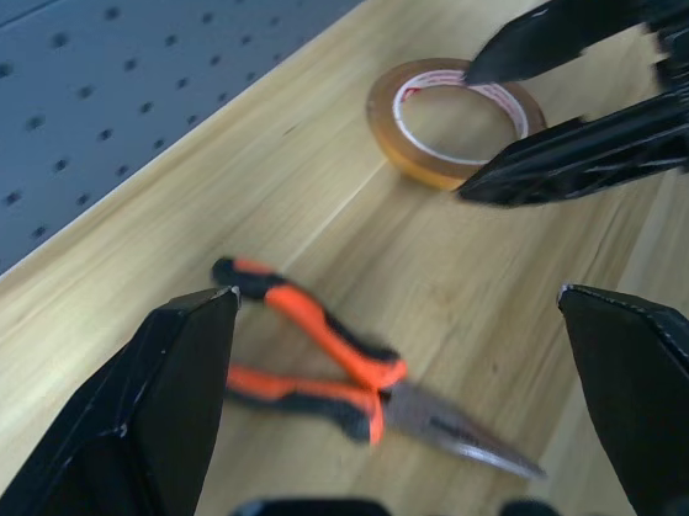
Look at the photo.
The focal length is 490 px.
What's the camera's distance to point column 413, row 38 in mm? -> About 345 mm.
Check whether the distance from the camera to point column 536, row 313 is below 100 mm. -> No.
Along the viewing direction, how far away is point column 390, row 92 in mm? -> About 294 mm.
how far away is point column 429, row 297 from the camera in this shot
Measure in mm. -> About 232 mm.
